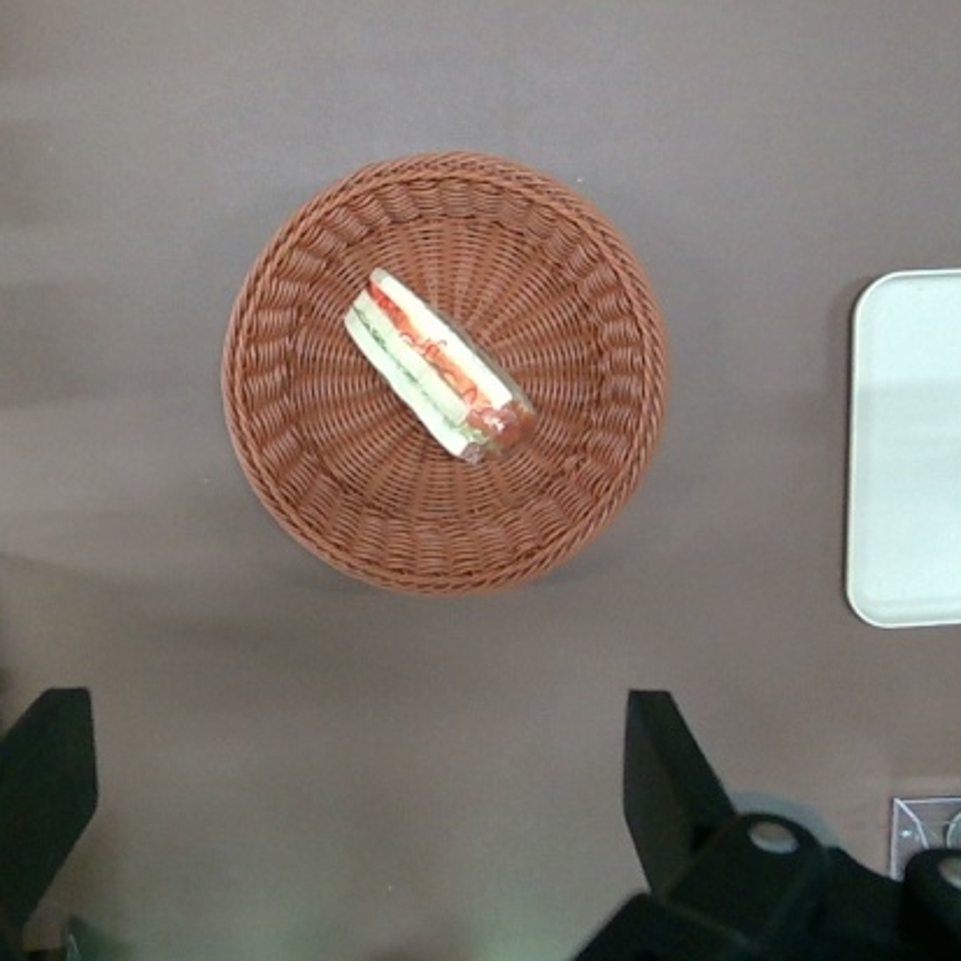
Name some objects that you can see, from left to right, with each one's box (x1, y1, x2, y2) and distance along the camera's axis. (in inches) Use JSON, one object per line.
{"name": "brown wicker basket", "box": [223, 154, 665, 596], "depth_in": 23.9}
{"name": "wrapped sandwich", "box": [344, 268, 535, 463], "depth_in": 21.5}

